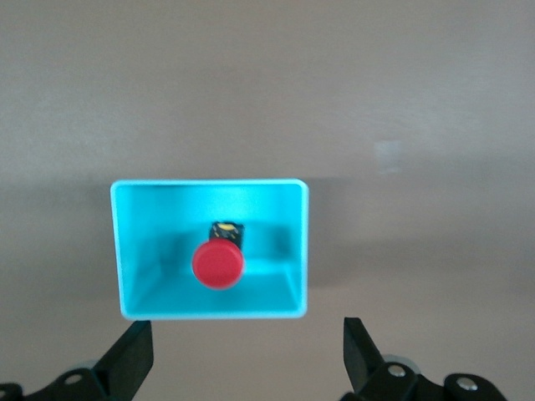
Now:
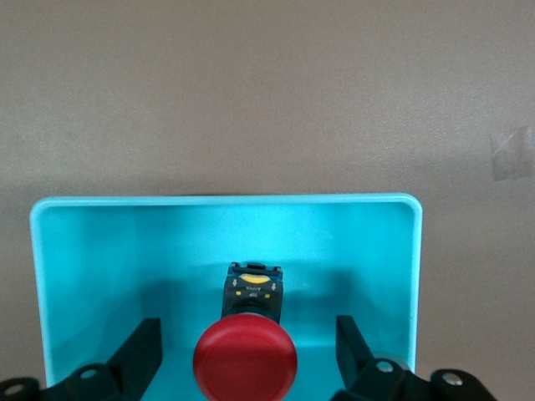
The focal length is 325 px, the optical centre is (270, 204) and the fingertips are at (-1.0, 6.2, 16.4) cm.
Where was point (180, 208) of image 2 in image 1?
[182, 187]
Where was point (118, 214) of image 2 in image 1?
[147, 191]
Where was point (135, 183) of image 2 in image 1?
[155, 172]
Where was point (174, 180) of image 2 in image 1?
[179, 170]
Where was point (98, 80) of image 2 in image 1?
[132, 108]
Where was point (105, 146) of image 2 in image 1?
[137, 149]
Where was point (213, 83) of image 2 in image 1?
[203, 111]
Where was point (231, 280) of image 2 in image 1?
[213, 227]
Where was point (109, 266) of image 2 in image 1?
[144, 223]
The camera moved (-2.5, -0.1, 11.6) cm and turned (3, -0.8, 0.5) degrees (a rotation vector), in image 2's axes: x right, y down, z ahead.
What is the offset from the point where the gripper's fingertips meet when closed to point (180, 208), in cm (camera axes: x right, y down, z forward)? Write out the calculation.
Match in image 1: (182, 187)
Lens distortion: small
Corrected for the turn = (182, 187) rotated by (-3, 0.8, -0.5) degrees = (187, 205)
Shift in x = 187 − 180 = 7 px, too small to triangulate
Depth ≈ 18.4 cm
Right of the camera = (x − centre x) × depth / focal length = (180 − 270) × 18.4 / 325 = -5.1 cm
Down from the camera = (y − centre y) × depth / focal length = (208 − 204) × 18.4 / 325 = 0.2 cm
From the fingertips = (right, down, depth) − fingertips = (-5.1, 0.2, 18.4) − (-1.0, 6.2, 16.4) = (-4.1, -6.0, 2.0) cm
Would closing now pinch that exact spot? no
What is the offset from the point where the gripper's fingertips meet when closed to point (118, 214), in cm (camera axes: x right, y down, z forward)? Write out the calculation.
Match in image 1: (147, 191)
Lens distortion: small
Corrected for the turn = (147, 191) rotated by (-3, 0.8, -0.5) degrees = (152, 209)
Shift in x = 152 − 118 = 34 px
Pixels from centre = 152 − 270 = -118 px
Depth = (focal length × move right − pixels from centre × move ahead) / shift = (325 × (-2.5) − (-118) × 11.6) / 34 = (-812.5 − (-1368.8)) / 34 = 556.3 / 34 = 16.4 cm
Right of the camera = (x − centre x) × depth / focal length = (118 − 270) × 16.4 / 325 = -7.7 cm
Down from the camera = (y − centre y) × depth / focal length = (214 − 204) × 16.4 / 325 = 0.5 cm
From the fingertips = (right, down, depth) − fingertips = (-7.7, 0.5, 16.4) − (-1.0, 6.2, 16.4) = (-6.7, -5.7, 0.0) cm
Would closing now pinch that exact spot? no
